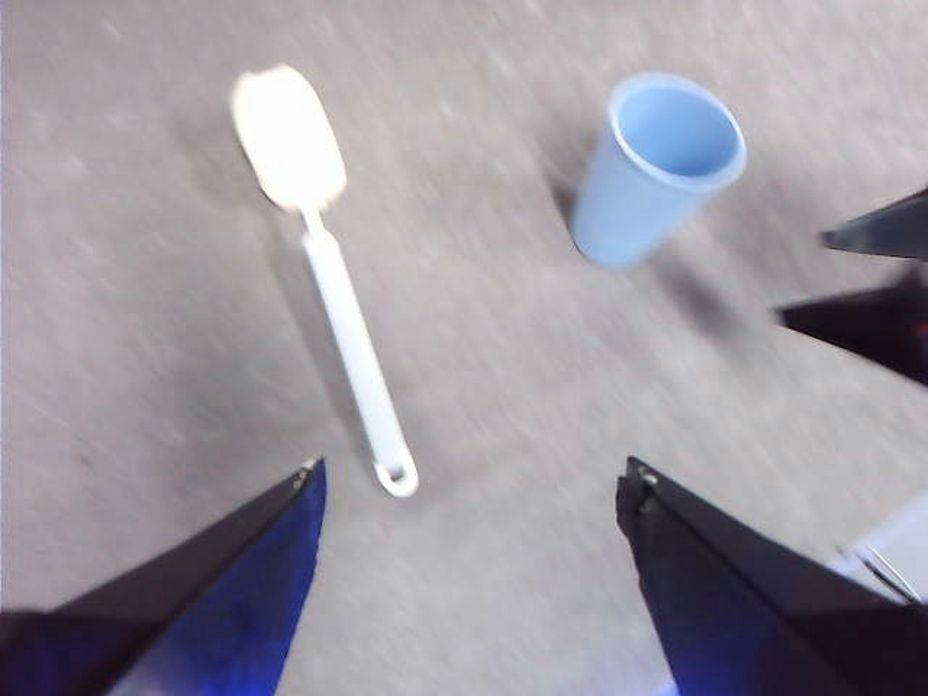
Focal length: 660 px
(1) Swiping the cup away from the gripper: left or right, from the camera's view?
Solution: right
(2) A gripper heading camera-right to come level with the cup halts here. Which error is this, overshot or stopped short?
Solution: stopped short
